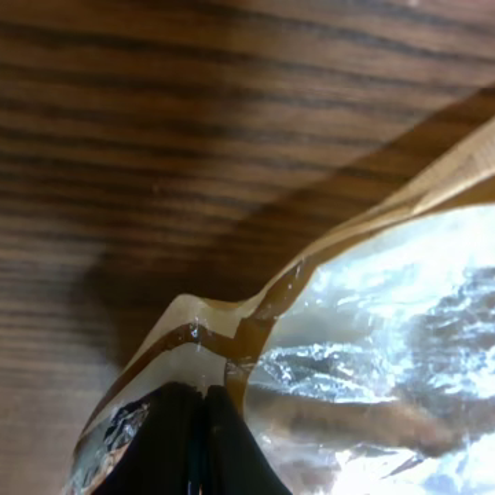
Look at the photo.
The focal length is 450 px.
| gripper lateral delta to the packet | 0.054 metres to the right |
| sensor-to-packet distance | 0.105 metres |
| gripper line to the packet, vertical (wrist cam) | 0.002 metres up |
